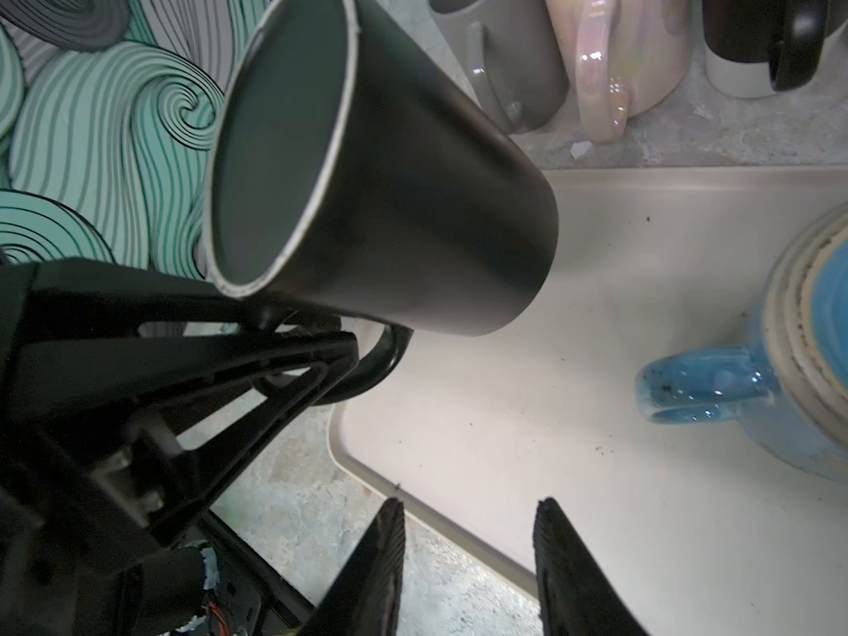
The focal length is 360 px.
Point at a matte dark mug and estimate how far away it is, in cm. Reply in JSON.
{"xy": [380, 210], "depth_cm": 8.8}
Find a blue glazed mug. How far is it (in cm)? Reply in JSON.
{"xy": [839, 385], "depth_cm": 9.9}
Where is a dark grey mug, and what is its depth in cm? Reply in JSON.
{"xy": [500, 36], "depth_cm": 25.7}
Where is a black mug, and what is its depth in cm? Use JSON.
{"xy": [765, 38], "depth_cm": 20.2}
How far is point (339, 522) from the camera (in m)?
0.30
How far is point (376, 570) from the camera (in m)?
0.07
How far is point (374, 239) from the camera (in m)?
0.09
